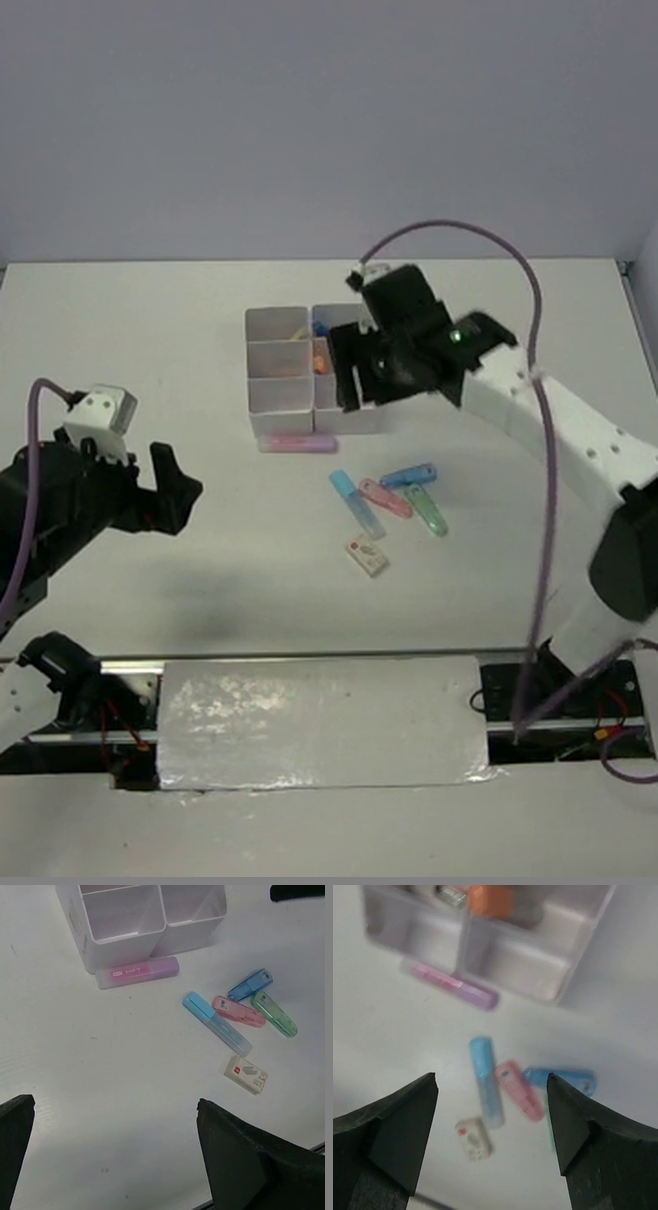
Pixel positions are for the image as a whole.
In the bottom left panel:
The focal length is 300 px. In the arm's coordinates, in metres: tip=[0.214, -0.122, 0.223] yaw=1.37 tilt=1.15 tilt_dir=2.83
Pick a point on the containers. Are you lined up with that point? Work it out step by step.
Containers: pixel (110, 948)
Spot straight below the gripper: (75, 1129)
Offset right in the picture ≈ 0.025 m
Offset up in the picture ≈ 0.204 m
Picture right, in the arm's axes = (cos(yaw), sin(yaw)) = (cos(1.37), sin(1.37)) = (0.199, 0.980)
Picture up, in the arm's axes = (-sin(yaw), cos(yaw)) = (-0.980, 0.199)
Move = offset right * picture right + offset up * picture up = 0.025 * (0.199, 0.980) + 0.204 * (-0.980, 0.199) = (-0.195, 0.065) m
Goal = tip + move = (0.214, -0.122) + (-0.195, 0.065) = (0.019, -0.057) m
Length of the move = sqrt((-0.195)^2 + 0.065^2) = 0.206 m
Lined up (within 0.02 m)? 0.206 >= 0.02, so no
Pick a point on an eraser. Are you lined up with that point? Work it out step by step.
Eraser: pixel (245, 1073)
Spot straight below the gripper: (75, 1129)
Offset right in the picture ≈ 0.221 m
Offset up in the picture ≈ 0.077 m
Picture right, in the arm's axes = (cos(yaw), sin(yaw)) = (cos(1.37), sin(1.37)) = (0.199, 0.980)
Picture up, in the arm's axes = (-sin(yaw), cos(yaw)) = (-0.980, 0.199)
Move = offset right * picture right + offset up * picture up = 0.221 * (0.199, 0.980) + 0.077 * (-0.980, 0.199) = (-0.031, 0.232) m
Goal = tip + move = (0.214, -0.122) + (-0.031, 0.232) = (0.183, 0.110) m
Length of the move = sqrt((-0.031)^2 + 0.232^2) = 0.234 m
Lined up (within 0.02 m)? 0.234 >= 0.02, so no
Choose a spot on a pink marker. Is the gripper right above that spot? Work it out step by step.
Pink marker: pixel (238, 1011)
Spot straight below the gripper: (75, 1129)
Offset right in the picture ≈ 0.220 m
Offset up in the picture ≈ 0.169 m
Picture right, in the arm's axes = (cos(yaw), sin(yaw)) = (cos(1.37), sin(1.37)) = (0.199, 0.980)
Picture up, in the arm's axes = (-sin(yaw), cos(yaw)) = (-0.980, 0.199)
Move = offset right * picture right + offset up * picture up = 0.220 * (0.199, 0.980) + 0.169 * (-0.980, 0.199) = (-0.122, 0.249) m
Goal = tip + move = (0.214, -0.122) + (-0.122, 0.249) = (0.092, 0.127) m
Length of the move = sqrt((-0.122)^2 + 0.249^2) = 0.277 m
Lined up (within 0.02 m)? 0.277 >= 0.02, so no
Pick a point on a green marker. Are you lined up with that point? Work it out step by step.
Green marker: pixel (274, 1013)
Spot straight below the gripper: (75, 1129)
Offset right in the picture ≈ 0.280 m
Offset up in the picture ≈ 0.173 m
Picture right, in the arm's axes = (cos(yaw), sin(yaw)) = (cos(1.37), sin(1.37)) = (0.199, 0.980)
Picture up, in the arm's axes = (-sin(yaw), cos(yaw)) = (-0.980, 0.199)
Move = offset right * picture right + offset up * picture up = 0.280 * (0.199, 0.980) + 0.173 * (-0.980, 0.199) = (-0.114, 0.309) m
Goal = tip + move = (0.214, -0.122) + (-0.114, 0.309) = (0.100, 0.187) m
Length of the move = sqrt((-0.114)^2 + 0.309^2) = 0.329 m
Lined up (within 0.02 m)? 0.329 >= 0.02, so no
